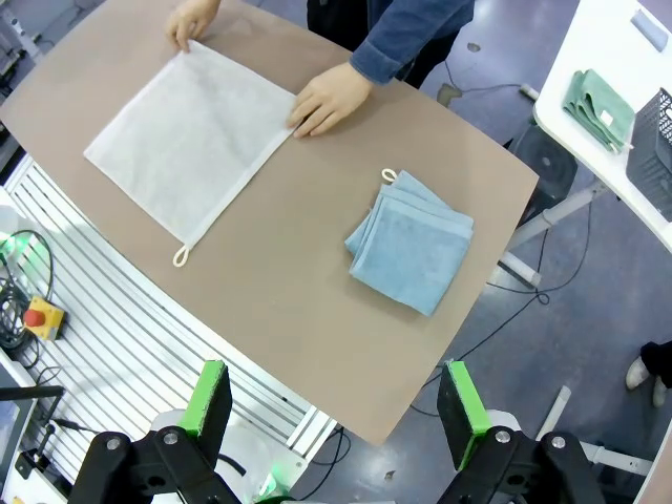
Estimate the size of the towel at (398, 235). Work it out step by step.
Actual span ≈ 17.5 cm
Opposite edges: (366, 216), (457, 271)
Span in the image = √((457 - 366)² + (271 - 216)²) = 106 px
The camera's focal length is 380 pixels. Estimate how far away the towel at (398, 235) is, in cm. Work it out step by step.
Depth = focal length · actual span / span in the image = 380 · 17.5 / 106 = 62.7 cm
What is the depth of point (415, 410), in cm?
142.3
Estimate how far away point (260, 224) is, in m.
0.624
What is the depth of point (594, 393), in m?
1.457
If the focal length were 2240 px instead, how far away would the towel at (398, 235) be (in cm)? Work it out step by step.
Depth = focal length · actual span / span in the image = 2240 · 17.5 / 106 = 369.8 cm
